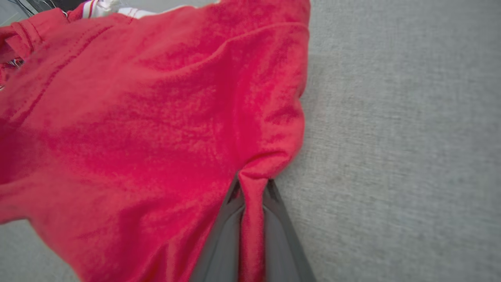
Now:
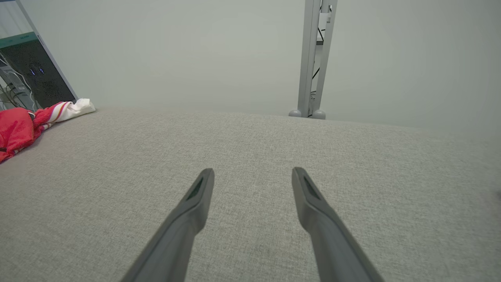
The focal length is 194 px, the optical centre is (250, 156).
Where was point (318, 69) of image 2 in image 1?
out of view
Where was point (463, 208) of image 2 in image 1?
out of view
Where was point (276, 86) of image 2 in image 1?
out of view
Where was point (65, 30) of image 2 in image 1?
out of view
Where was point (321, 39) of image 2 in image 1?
out of view
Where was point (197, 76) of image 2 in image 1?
out of view
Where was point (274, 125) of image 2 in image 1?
out of view
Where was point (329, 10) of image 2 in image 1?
out of view
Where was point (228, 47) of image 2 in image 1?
out of view
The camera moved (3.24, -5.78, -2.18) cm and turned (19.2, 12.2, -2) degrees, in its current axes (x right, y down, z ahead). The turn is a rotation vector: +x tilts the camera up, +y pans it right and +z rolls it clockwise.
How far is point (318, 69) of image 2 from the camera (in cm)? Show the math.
In image 1: out of view, so can't triangulate
Estimated depth ~ 53.2 cm
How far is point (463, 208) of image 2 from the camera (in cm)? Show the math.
In image 1: out of view, so can't triangulate
Estimated depth ~ 16.5 cm
